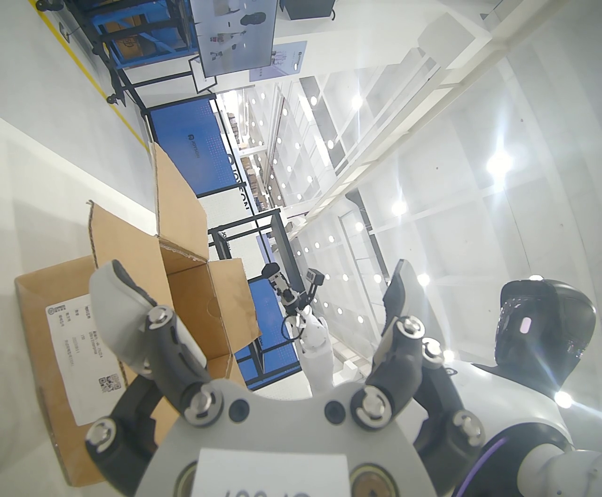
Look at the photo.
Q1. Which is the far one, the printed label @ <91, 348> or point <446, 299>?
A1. Point <446, 299>

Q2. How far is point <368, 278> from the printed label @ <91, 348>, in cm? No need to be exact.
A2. 677 centimeters

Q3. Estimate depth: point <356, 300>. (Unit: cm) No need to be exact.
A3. 695 centimeters

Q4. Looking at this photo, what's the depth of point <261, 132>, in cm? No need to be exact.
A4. 596 centimeters

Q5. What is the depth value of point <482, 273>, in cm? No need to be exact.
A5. 423 centimeters

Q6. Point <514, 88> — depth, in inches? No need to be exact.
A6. 132 inches

